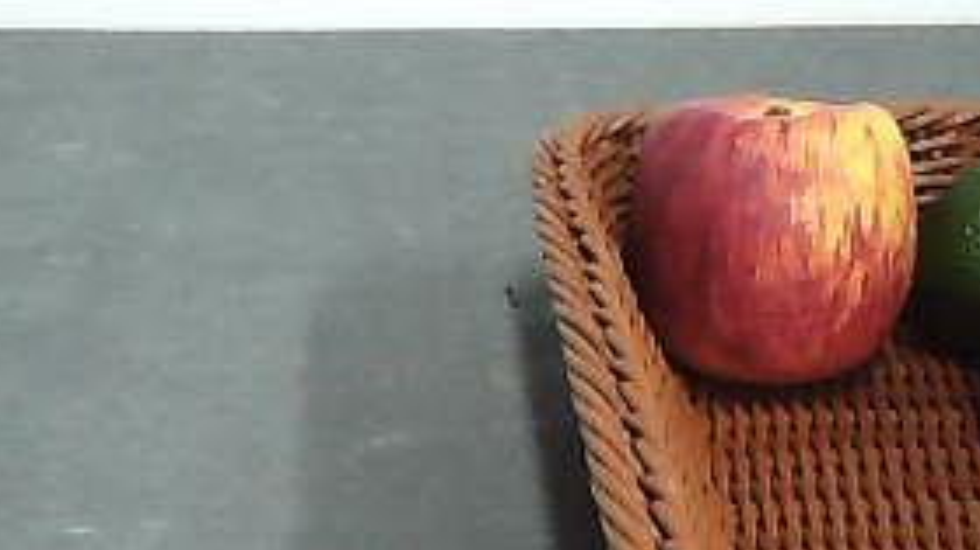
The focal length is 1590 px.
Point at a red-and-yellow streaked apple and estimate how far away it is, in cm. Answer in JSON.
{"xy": [771, 222], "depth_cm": 36.8}
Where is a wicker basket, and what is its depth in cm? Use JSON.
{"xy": [820, 548], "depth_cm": 34.8}
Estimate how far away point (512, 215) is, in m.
0.531
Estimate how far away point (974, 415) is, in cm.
39.5
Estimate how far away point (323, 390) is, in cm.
42.9
